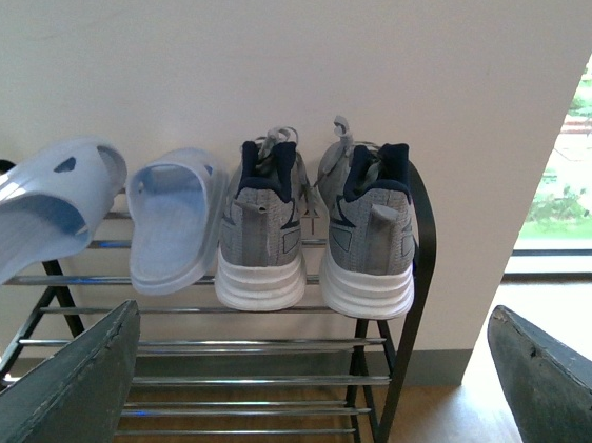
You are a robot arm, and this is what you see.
**In terms of distance to the camera, which is greater: pixel (191, 428) or pixel (208, 7)?**
pixel (191, 428)

**Along the viewing direction, how far away is pixel (374, 135)? (Unit: centimeters) Leave out the unit.**
54.6

**What's the range from the camera to pixel (237, 201)? (Unit: centimeters) Leave out the unit.**
32.6

**What is the depth value of pixel (406, 422)? (Unit: centimeters) Leave out the unit.**
86.0

